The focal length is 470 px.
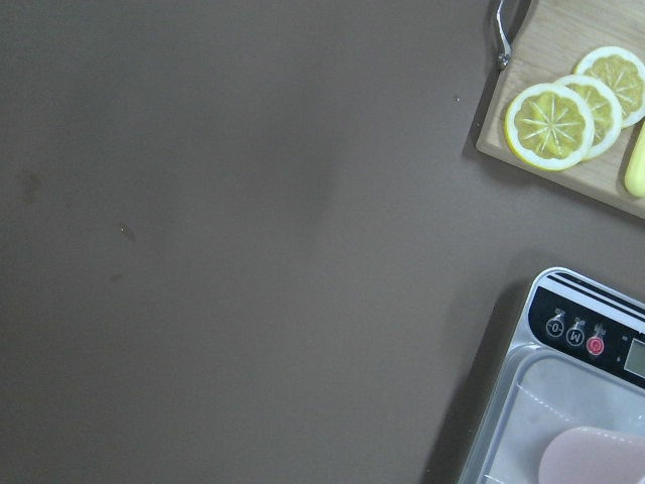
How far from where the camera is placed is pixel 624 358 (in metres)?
0.300

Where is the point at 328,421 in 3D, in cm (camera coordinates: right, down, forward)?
(0.3, 11.2, 29.8)

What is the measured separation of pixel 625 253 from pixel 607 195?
4.6cm

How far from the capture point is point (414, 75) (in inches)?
12.85

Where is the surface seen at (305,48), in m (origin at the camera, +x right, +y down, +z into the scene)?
(-0.012, -0.134, 0.320)

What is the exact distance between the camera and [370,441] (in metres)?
0.299

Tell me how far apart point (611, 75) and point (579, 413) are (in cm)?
22.8

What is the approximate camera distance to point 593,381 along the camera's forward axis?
281 millimetres

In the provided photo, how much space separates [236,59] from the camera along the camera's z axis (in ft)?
1.032

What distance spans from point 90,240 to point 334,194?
0.157m

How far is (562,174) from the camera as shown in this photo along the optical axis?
0.316 meters

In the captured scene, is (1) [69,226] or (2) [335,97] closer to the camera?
(1) [69,226]

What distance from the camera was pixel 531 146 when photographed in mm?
308

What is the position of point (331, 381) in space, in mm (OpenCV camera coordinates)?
(5, 88, 300)

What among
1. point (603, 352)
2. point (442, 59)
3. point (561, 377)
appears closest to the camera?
point (561, 377)

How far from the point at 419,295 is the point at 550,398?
0.097 metres

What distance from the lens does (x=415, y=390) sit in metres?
0.305

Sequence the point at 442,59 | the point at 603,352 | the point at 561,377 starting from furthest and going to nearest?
the point at 442,59, the point at 603,352, the point at 561,377

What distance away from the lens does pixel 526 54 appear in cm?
32.2

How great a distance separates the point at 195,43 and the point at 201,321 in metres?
0.183

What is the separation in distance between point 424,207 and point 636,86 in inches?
6.81

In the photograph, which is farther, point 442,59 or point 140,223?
point 442,59
